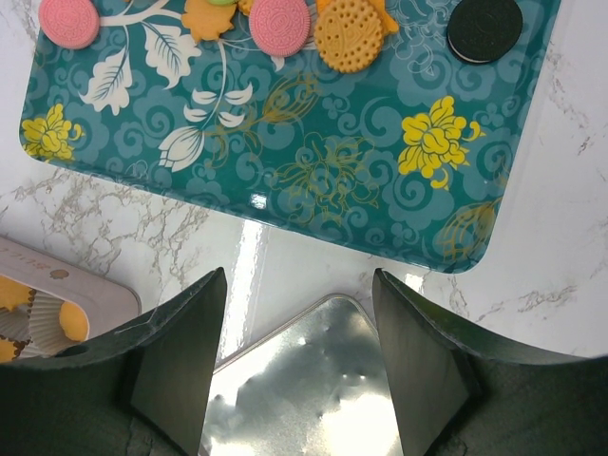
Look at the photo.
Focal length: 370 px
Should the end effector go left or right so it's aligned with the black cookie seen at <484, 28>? Right.
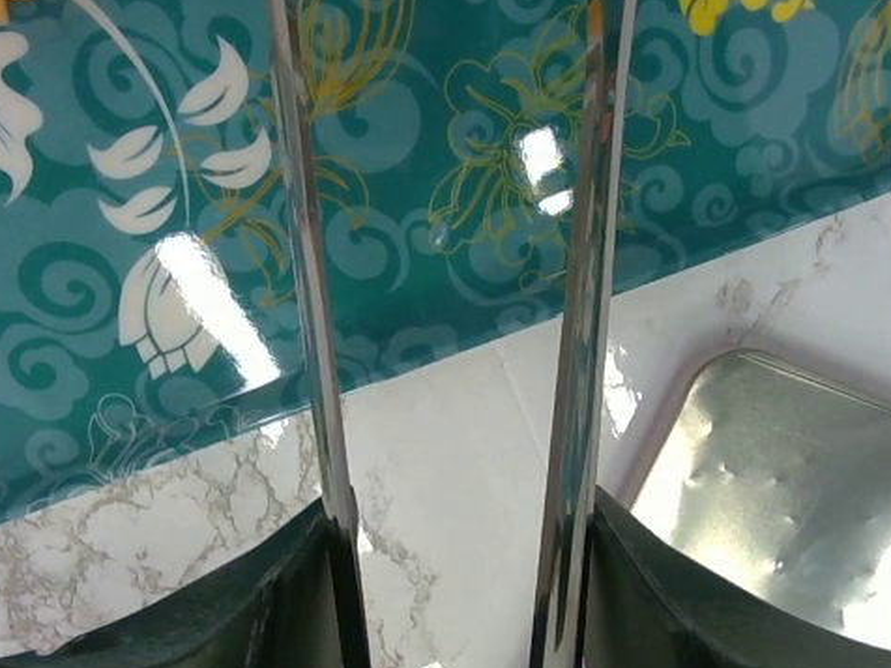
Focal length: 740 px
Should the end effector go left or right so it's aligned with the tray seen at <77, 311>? Left.
